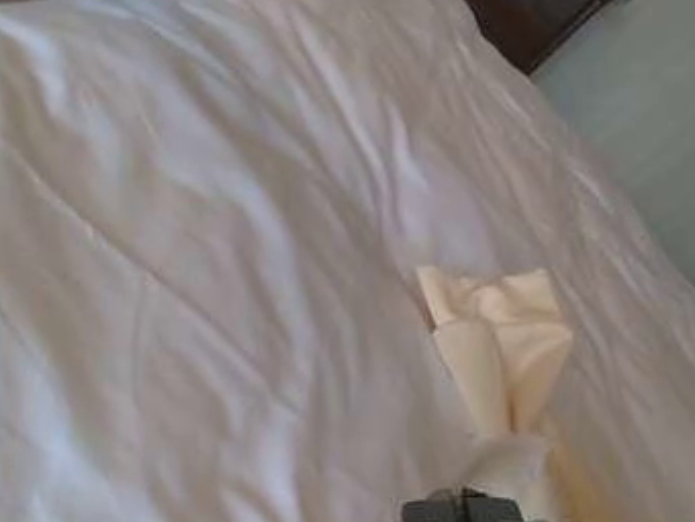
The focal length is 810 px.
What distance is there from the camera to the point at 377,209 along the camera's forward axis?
0.608 m

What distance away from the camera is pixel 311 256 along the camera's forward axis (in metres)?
0.445

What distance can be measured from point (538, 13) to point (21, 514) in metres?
2.995

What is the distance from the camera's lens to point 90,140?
373mm

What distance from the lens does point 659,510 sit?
63.9cm

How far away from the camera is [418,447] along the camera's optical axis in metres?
0.411

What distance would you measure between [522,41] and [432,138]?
94.25 inches

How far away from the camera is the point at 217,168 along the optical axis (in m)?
0.429

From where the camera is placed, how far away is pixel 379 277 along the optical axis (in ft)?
1.677

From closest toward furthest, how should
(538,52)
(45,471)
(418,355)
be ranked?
(45,471)
(418,355)
(538,52)

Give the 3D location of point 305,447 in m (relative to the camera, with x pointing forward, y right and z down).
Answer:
(0.341, -0.017, 0.079)

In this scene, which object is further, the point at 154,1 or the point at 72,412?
the point at 154,1

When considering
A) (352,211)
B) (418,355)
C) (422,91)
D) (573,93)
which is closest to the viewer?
(418,355)

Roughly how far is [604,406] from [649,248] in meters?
0.926

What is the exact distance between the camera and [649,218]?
362.3 cm

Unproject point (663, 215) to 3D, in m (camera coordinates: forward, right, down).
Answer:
(3.612, 1.451, -0.207)

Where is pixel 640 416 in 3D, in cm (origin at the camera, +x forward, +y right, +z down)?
(74.2, 28.1, 14.8)

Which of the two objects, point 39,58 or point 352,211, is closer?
point 39,58

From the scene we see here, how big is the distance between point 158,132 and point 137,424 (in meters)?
0.181

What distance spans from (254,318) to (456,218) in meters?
0.343

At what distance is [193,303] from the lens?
0.344m

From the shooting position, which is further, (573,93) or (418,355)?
(573,93)

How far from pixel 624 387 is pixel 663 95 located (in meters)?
3.006
